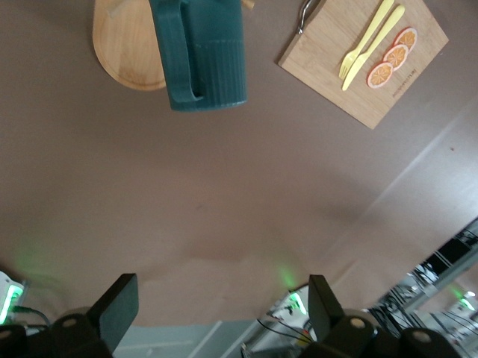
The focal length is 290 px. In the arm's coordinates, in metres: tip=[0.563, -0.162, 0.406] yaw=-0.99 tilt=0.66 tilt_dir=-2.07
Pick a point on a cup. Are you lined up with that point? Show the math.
Cup: pixel (206, 55)
Spot straight below the gripper: (146, 78)
Offset right in the image ≈ 0.040 m
Offset up in the image ≈ 0.088 m
Image right, in the arm's axes = (cos(yaw), sin(yaw)) = (cos(-0.99), sin(-0.99)) = (0.549, -0.836)
Image up, in the arm's axes = (-sin(yaw), cos(yaw)) = (0.836, 0.549)
Move = offset right × image right + offset up × image up = 0.040 × (0.549, -0.836) + 0.088 × (0.836, 0.549) = (0.096, 0.015) m
Goal = tip + move = (0.563, -0.162) + (0.096, 0.015) = (0.659, -0.147) m
Length of the move = √(0.096² + 0.015²) = 0.097 m
Lined up (within 0.02 m)? 0.097 ≥ 0.02, so no
